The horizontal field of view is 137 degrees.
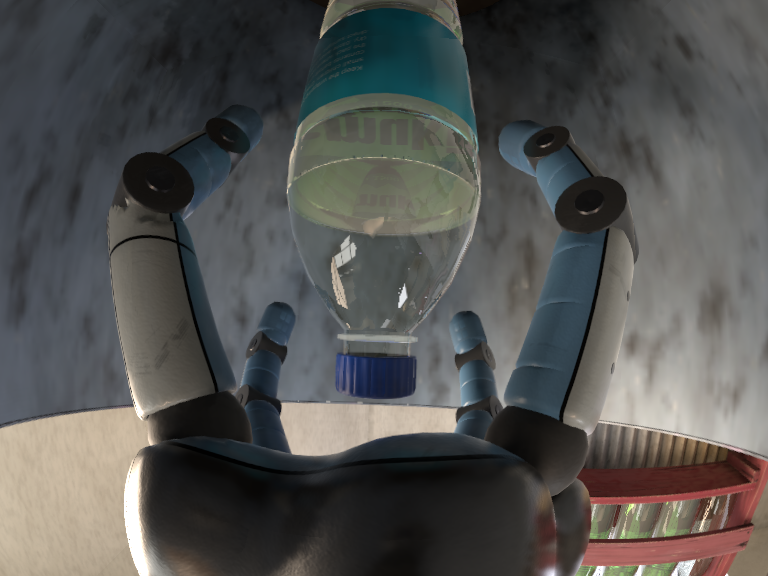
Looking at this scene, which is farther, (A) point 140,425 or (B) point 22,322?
(A) point 140,425

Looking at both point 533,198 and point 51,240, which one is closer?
point 51,240

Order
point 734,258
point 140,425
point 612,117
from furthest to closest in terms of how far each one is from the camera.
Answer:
1. point 140,425
2. point 612,117
3. point 734,258

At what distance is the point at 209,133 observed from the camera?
0.237 feet

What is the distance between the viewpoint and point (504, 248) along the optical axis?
0.20m

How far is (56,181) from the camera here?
7.7cm

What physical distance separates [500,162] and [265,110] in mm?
174

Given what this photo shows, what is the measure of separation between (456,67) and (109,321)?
0.20m

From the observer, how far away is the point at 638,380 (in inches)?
4.99

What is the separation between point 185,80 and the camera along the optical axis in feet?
0.46

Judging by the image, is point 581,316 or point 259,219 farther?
point 259,219

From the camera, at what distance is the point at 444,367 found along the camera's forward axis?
0.700ft

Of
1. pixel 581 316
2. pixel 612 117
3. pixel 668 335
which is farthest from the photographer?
pixel 612 117

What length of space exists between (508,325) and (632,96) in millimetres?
163

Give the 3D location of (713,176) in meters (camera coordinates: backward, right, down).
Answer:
(-0.079, 0.140, -0.047)

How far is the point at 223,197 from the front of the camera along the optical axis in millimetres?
180

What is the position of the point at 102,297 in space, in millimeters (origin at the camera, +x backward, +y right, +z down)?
(-113, -136, 5)

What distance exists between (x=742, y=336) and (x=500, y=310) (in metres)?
0.15

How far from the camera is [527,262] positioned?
7.59 inches

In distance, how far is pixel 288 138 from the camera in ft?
0.69

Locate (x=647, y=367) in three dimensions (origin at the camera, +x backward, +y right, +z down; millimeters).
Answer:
(-123, 135, 41)

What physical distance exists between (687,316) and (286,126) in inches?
10.73

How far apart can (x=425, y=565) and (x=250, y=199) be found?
21.3cm
